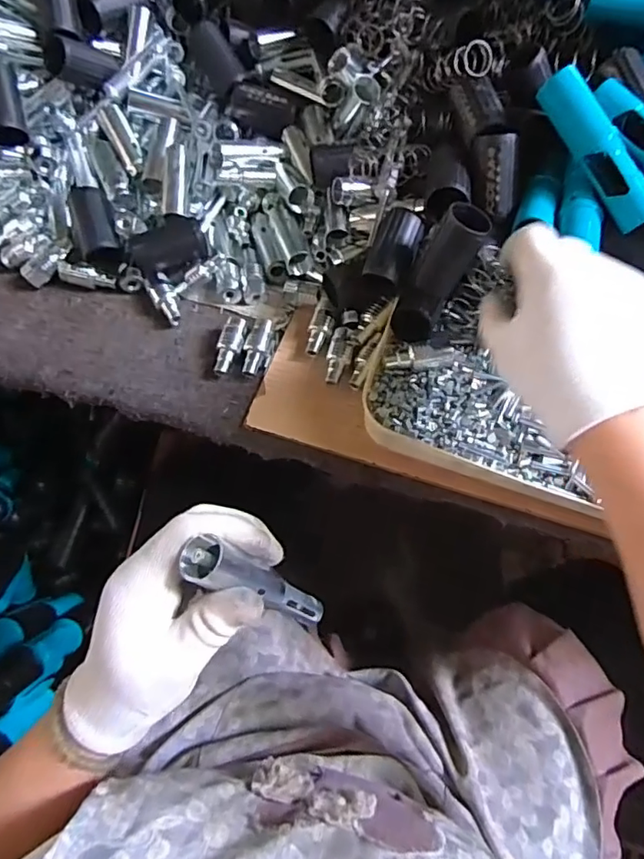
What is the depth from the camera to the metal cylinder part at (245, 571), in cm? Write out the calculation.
Edges: (180, 551), (323, 614)
Real size across the view ≈ 9.0 cm
Apparent size = √((323 - 180)² + (614 - 551)²) = 156 px
Focal length ≈ 550 px
Depth = focal length · real size / apparent size = 550 · 9.0 / 156 = 31.7 cm
